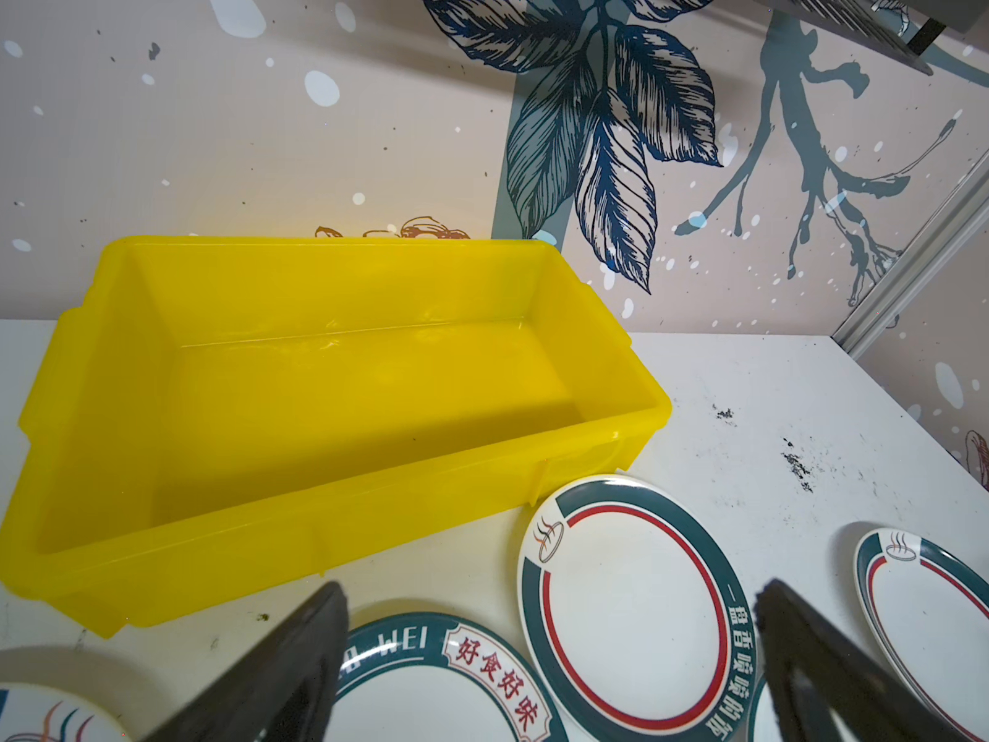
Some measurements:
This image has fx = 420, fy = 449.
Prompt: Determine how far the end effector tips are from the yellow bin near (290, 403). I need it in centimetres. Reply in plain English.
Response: Around 33.5 centimeters, I'd say.

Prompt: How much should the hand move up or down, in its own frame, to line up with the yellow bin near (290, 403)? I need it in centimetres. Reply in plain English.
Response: Move the gripper 9.8 centimeters down.

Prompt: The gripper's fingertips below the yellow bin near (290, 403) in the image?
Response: Yes.

